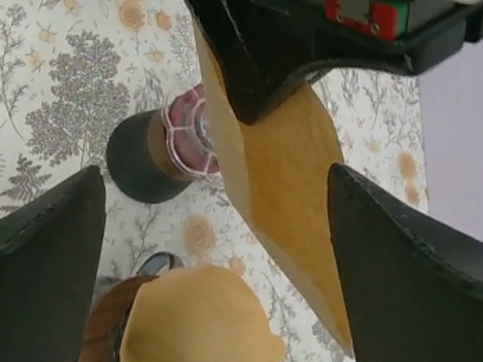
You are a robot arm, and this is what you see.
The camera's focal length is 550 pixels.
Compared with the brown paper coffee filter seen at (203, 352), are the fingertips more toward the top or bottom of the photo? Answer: top
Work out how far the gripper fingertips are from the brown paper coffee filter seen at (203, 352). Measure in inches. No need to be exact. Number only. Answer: 10
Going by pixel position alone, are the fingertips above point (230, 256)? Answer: yes
